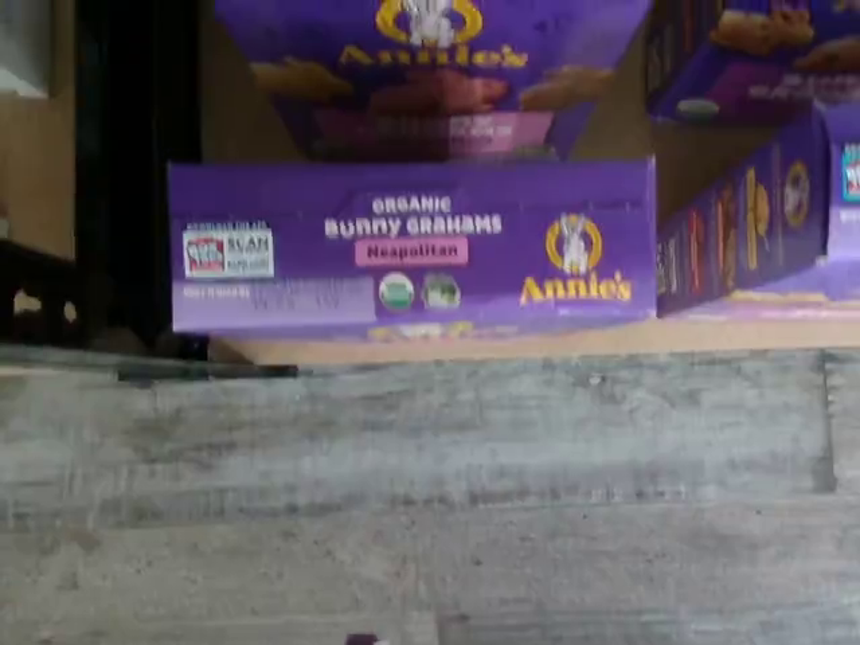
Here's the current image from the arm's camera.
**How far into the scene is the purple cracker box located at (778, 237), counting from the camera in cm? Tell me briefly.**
Looks like 26.0cm.

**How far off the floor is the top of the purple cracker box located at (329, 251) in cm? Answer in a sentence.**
It reaches 27.7cm.

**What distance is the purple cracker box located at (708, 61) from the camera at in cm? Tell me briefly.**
34.9cm or so.

